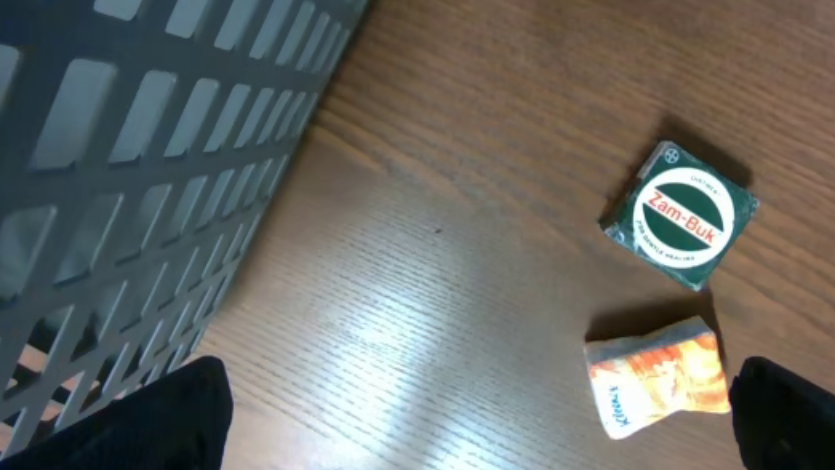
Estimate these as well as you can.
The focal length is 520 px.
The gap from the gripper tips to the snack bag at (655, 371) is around 22.6 cm.
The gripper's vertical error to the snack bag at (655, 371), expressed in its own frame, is 13.8 cm down.
